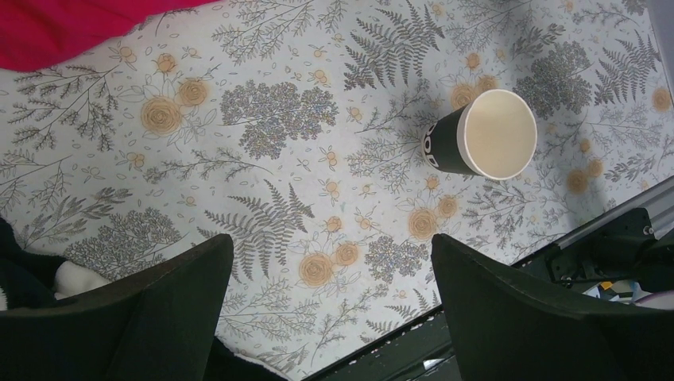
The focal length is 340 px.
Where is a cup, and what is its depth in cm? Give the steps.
Pixel: (481, 140)
Endpoints: (461, 108), (506, 178)
Size in pixels = √((506 - 461)² + (178 - 108)²) = 83 px
Real size ≈ 8.5 cm
Distance from the camera = focal length · real size / size in pixels = 340 · 8.5 / 83 = 34.8 cm
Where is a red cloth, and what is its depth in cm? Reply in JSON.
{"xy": [50, 28], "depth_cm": 30.1}
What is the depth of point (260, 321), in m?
0.386
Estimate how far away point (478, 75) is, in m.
0.456
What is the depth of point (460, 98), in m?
0.450
